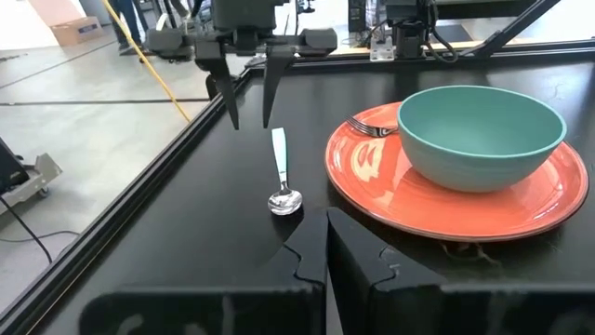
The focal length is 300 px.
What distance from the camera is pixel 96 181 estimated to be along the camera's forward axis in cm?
184.5

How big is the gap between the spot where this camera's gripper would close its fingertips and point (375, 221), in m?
0.22

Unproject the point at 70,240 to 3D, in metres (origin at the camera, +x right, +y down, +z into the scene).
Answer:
(-1.133, 0.347, 1.470)

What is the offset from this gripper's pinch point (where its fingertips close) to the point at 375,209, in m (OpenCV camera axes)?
(0.063, 0.019, 0.181)

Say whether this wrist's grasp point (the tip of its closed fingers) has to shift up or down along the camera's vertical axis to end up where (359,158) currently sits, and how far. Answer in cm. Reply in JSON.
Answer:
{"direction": "up", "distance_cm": 3.4}

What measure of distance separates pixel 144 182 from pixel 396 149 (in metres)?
0.33

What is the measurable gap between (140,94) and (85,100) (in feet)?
1.91

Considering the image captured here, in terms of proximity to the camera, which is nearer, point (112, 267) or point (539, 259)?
point (539, 259)

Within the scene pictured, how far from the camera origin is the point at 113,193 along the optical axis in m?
1.73

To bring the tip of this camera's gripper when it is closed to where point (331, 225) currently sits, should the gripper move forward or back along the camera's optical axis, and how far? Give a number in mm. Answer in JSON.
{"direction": "back", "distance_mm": 22}

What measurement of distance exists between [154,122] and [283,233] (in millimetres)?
2419

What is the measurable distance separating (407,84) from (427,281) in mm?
565

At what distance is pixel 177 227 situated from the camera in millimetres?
342

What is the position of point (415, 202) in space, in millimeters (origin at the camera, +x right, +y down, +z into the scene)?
(118, 33, 309)

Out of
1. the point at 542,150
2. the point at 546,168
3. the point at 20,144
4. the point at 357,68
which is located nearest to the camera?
the point at 542,150

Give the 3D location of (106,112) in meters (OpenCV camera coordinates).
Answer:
(-1.746, -0.524, 2.695)

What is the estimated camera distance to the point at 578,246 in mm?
260

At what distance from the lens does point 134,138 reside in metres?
2.23

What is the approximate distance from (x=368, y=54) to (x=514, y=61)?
28.7cm

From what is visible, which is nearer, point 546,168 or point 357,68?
point 546,168

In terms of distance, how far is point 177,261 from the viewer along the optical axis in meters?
0.30

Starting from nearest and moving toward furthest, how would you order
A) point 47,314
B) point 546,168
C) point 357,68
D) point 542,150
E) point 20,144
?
point 542,150, point 47,314, point 546,168, point 357,68, point 20,144

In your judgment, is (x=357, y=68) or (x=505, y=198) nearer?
(x=505, y=198)

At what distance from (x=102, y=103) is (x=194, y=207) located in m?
3.15

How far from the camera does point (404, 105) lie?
1.105 ft

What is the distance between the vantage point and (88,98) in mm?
3038

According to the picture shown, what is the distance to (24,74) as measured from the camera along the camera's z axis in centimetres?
381.4
